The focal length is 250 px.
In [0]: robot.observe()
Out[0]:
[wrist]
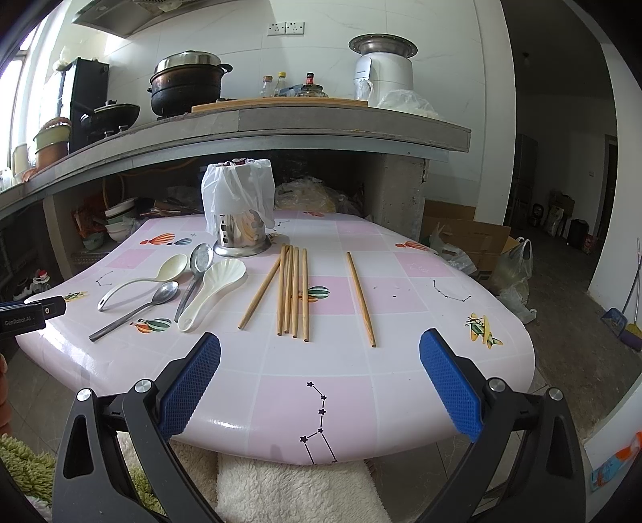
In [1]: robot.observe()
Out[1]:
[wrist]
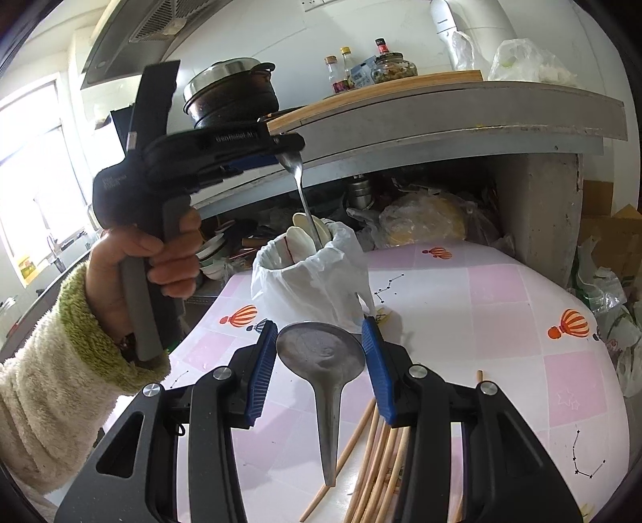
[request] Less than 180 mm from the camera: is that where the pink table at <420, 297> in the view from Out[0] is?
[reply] no
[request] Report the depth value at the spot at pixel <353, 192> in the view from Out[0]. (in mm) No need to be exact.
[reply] Estimated at 1003 mm.
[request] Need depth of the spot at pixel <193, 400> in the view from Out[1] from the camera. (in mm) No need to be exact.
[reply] That's 62 mm.
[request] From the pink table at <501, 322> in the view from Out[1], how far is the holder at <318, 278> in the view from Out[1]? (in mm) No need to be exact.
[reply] approx 260 mm
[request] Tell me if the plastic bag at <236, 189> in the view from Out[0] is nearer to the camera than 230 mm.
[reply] no
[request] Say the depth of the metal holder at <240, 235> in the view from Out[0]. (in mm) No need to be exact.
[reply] The depth is 432 mm.
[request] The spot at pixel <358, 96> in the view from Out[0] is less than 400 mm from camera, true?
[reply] no
